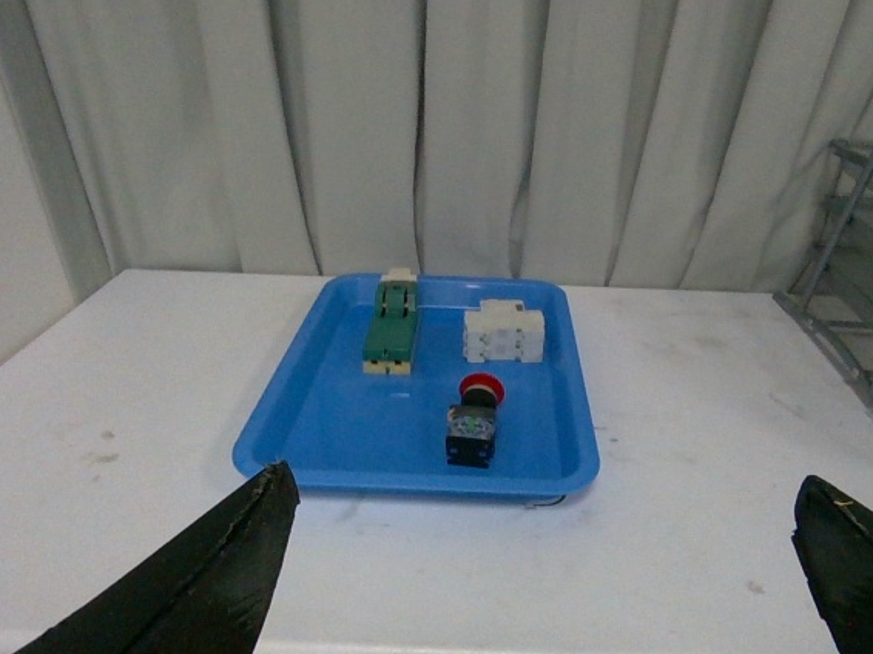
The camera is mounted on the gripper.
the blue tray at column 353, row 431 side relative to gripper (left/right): left
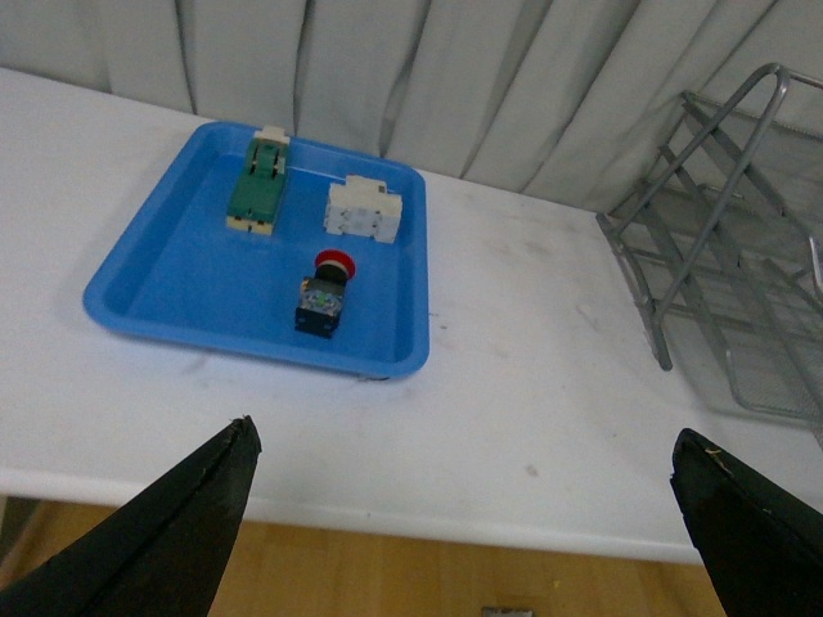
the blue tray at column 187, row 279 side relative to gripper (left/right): left
